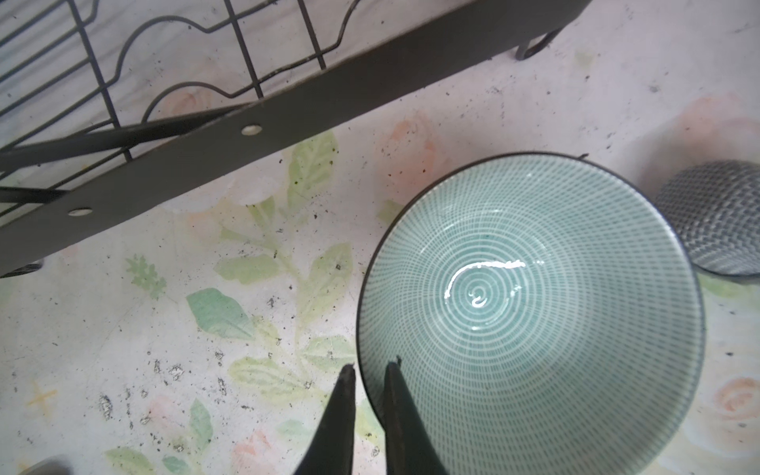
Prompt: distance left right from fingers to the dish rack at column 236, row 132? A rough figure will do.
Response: left: 2 inches

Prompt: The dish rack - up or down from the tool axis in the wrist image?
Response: up

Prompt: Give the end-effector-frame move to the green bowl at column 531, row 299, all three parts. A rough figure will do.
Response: right: 3 inches, up: 0 inches and forward: 1 inch

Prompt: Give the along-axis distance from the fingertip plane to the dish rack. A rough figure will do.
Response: 2 inches

